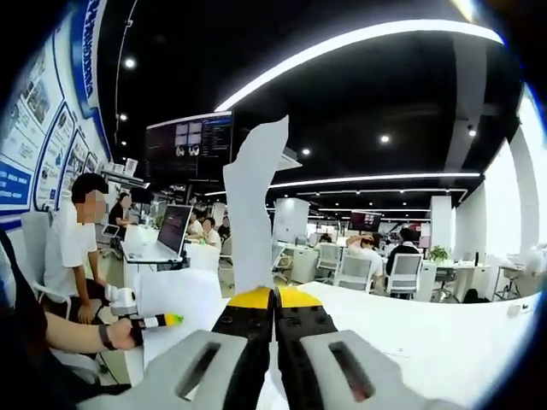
Depth of the spot at (x=198, y=196) from the viewer? Reply in plain English.
The distance between the lens and the spot at (x=198, y=196) is 555 cm.
Range to the spot at (x=235, y=355)? Reply in plain English.
The range from the camera to the spot at (x=235, y=355) is 5 cm.
What's the camera depth reading for the spot at (x=197, y=145)? Reply in plain English.
In this image, the depth of the spot at (x=197, y=145) is roughly 78 cm.
How far does the camera sit from the spot at (x=342, y=95)? Reply in plain English.
The range from the camera to the spot at (x=342, y=95) is 197 cm.
From the camera's viewpoint, is the spot at (x=238, y=60) closer in than the spot at (x=297, y=309)? Return a boolean.
false
What's the z-distance of the spot at (x=367, y=192) from the camera? Reply in plain English.
In this image, the depth of the spot at (x=367, y=192) is roughly 500 cm.
